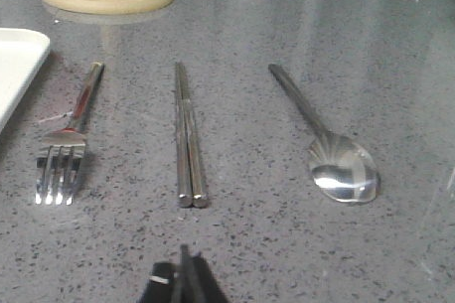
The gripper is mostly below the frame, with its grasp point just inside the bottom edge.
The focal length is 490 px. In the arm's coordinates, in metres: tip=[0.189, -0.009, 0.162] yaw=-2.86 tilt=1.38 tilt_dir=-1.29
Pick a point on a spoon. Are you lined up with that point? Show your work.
Spoon: pixel (326, 141)
Spot straight below the gripper: below the image
Gap right in the image: about 0.086 m
Gap up in the image: about 0.175 m
Image right, in the arm's axes = (cos(yaw), sin(yaw)) = (cos(-2.86), sin(-2.86)) = (-0.961, -0.278)
Image up, in the arm's axes = (-sin(yaw), cos(yaw)) = (0.278, -0.961)
Move = gap right * image right + gap up * image up = 0.086 * (-0.961, -0.278) + 0.175 * (0.278, -0.961) = (-0.034, -0.192) m
Goal = tip + move = (0.189, -0.009) + (-0.034, -0.192) = (0.155, -0.201) m
Distance to move = sqrt((-0.034)^2 + (-0.192)^2) = 0.195 m
Lined up (within 0.02 m)? 0.195 >= 0.02, so no
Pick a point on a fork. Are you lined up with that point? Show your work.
Fork: pixel (66, 141)
Spot straight below the gripper: below the image
Gap right in the image: about -0.061 m
Gap up in the image: about 0.145 m
Image right, in the arm's axes = (cos(yaw), sin(yaw)) = (cos(-2.86), sin(-2.86)) = (-0.961, -0.278)
Image up, in the arm's axes = (-sin(yaw), cos(yaw)) = (0.278, -0.961)
Move = gap right * image right + gap up * image up = -0.061 * (-0.961, -0.278) + 0.145 * (0.278, -0.961) = (0.099, -0.122) m
Goal = tip + move = (0.189, -0.009) + (0.099, -0.122) = (0.288, -0.131) m
Distance to move = sqrt(0.099^2 + (-0.122)^2) = 0.157 m
Lined up (within 0.02 m)? 0.157 >= 0.02, so no
